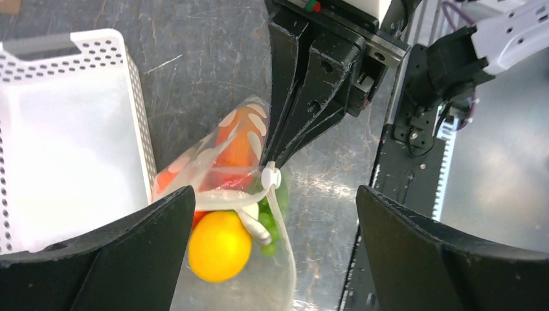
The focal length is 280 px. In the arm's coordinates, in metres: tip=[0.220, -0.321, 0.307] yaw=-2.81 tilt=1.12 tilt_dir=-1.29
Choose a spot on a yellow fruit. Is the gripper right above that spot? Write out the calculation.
Yellow fruit: pixel (220, 241)
Going straight down, the gripper lands at: (267, 201)
Gap right in the picture ≈ -0.045 m
Gap up in the picture ≈ -0.034 m
Picture right, in the arm's axes = (cos(yaw), sin(yaw)) = (cos(-2.81), sin(-2.81)) = (-0.946, -0.326)
Picture up, in the arm's axes = (-sin(yaw), cos(yaw)) = (0.326, -0.946)
Move = gap right × picture right + gap up × picture up = -0.045 × (-0.946, -0.326) + (-0.034) × (0.326, -0.946) = (0.031, 0.047) m
Target = tip + move = (0.220, -0.321) + (0.031, 0.047) = (0.251, -0.274) m
Distance to move = √(0.031² + 0.047²) = 0.056 m
Lined up (within 0.02 m)? 0.056 ≥ 0.02, so no
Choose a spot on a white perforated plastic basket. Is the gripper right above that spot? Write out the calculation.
White perforated plastic basket: pixel (79, 171)
Going straight down, the gripper lands at: (267, 201)
Gap right in the picture ≈ -0.267 m
Gap up in the picture ≈ 0.060 m
Picture right, in the arm's axes = (cos(yaw), sin(yaw)) = (cos(-2.81), sin(-2.81)) = (-0.946, -0.326)
Picture up, in the arm's axes = (-sin(yaw), cos(yaw)) = (0.326, -0.946)
Move = gap right × picture right + gap up × picture up = -0.267 × (-0.946, -0.326) + 0.060 × (0.326, -0.946) = (0.272, 0.030) m
Target = tip + move = (0.220, -0.321) + (0.272, 0.030) = (0.492, -0.291) m
Distance to move = √(0.272² + 0.030²) = 0.274 m
Lined up (within 0.02 m)? 0.274 ≥ 0.02, so no
